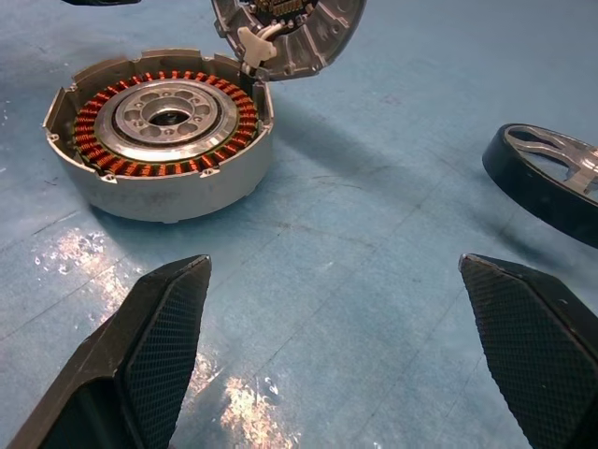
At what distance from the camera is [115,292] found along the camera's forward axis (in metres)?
0.146

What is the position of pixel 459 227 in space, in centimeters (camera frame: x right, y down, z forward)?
(8.1, 0.1, 18.0)

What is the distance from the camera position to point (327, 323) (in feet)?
0.476

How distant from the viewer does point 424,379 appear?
135 millimetres

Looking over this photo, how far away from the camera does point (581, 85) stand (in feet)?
0.888

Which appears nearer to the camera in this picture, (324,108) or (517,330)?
(517,330)

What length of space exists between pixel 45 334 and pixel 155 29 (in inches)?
9.32

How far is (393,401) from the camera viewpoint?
0.129 m

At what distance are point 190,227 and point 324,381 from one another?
8.8 centimetres

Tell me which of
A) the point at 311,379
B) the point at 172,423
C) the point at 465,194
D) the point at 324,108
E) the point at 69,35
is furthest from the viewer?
the point at 69,35

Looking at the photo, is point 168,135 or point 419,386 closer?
point 419,386

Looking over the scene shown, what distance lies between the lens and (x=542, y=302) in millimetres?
70

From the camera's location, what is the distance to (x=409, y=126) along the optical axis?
227 millimetres

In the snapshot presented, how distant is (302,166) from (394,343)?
0.331 feet

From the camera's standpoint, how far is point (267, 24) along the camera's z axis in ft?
0.565

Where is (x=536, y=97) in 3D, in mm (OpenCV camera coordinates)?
(171, -90, 257)

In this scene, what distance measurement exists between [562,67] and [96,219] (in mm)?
344

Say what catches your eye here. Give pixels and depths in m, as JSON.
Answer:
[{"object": "motor housing", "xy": [161, 131], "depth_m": 0.161}]
